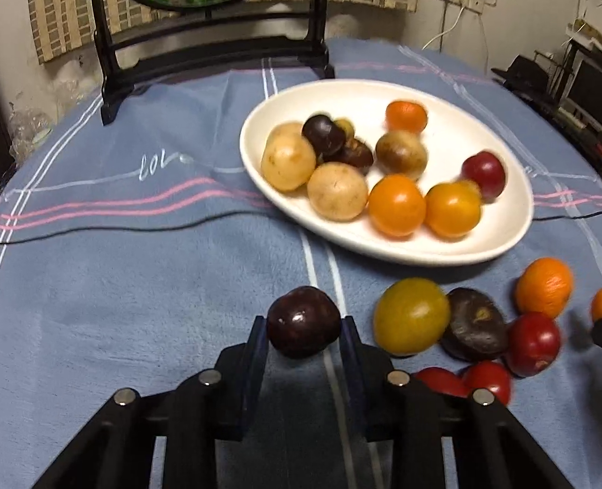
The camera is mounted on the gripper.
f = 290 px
I want the one farther from the camera, the red plum at (533, 343) or the white oval plate at (509, 234).
The white oval plate.
Let me know the depth of the dark plum at (304, 321). I need it in inches.
4.2 inches.
Check whether the distance from the camera to the counter at (116, 281) exceeds 4 inches.
Yes.
How far into the scene is the dark wrinkled fruit at (476, 323), counting from the camera? I need it in inches.
5.1 inches.
What's the distance to the yellow-green fruit at (411, 316) from the camera position? I need it in inches.
4.9 inches.
